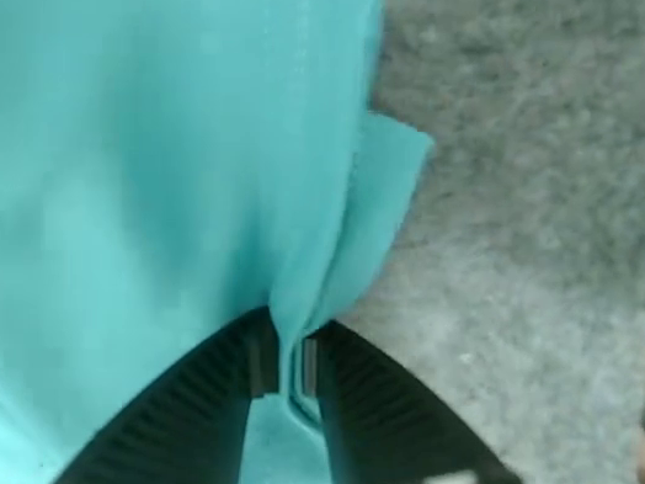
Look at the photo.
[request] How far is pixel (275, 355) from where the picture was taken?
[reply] approximately 0.122 metres
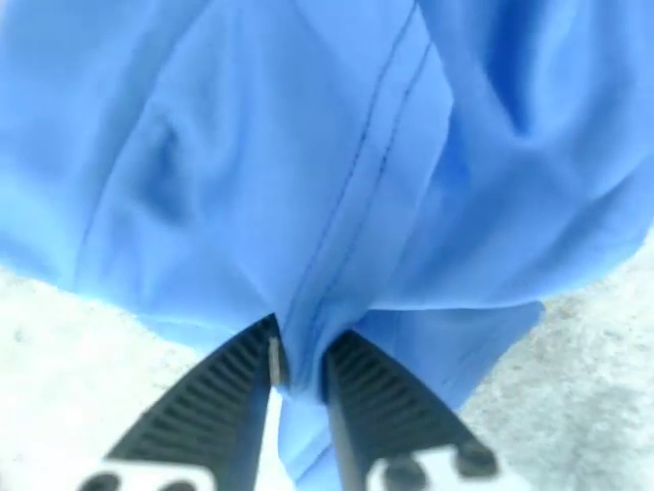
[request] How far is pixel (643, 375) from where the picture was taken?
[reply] approximately 0.198 metres
